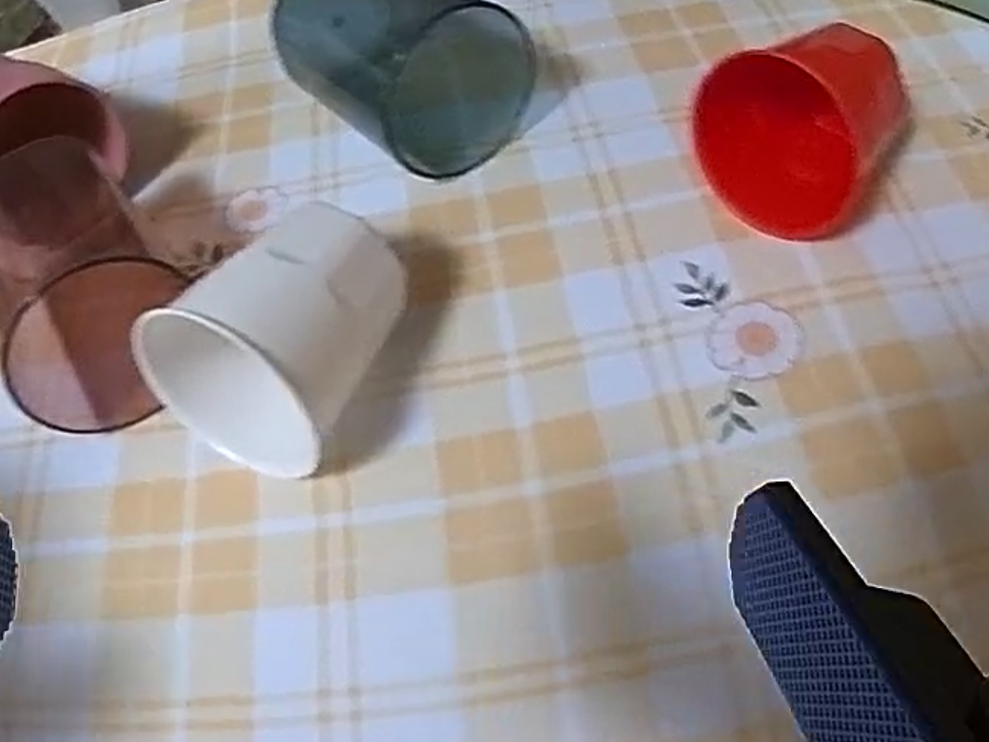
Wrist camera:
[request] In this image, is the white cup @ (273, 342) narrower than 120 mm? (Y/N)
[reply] Y
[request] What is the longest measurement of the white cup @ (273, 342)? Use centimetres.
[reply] 8.4 cm
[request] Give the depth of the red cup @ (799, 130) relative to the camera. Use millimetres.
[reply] 308 mm
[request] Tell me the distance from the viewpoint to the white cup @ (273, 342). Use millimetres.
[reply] 249 mm
